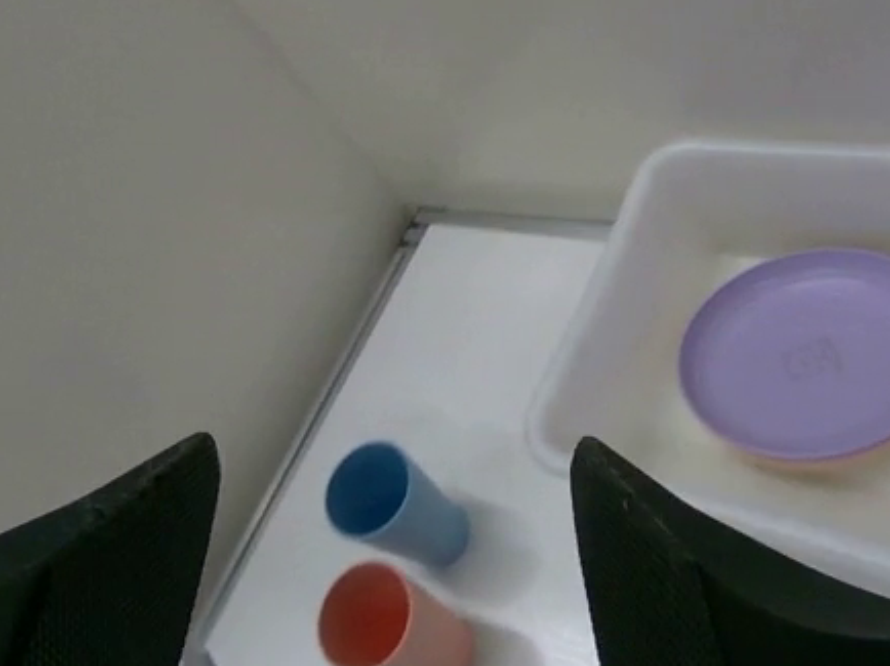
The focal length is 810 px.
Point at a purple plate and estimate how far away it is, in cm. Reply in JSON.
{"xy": [823, 351], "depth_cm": 62.8}
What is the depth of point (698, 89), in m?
0.627
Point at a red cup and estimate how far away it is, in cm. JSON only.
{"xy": [386, 609], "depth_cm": 66.1}
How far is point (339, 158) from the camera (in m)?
0.933
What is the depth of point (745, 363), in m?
0.652
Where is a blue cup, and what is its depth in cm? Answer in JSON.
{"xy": [380, 501], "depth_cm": 71.2}
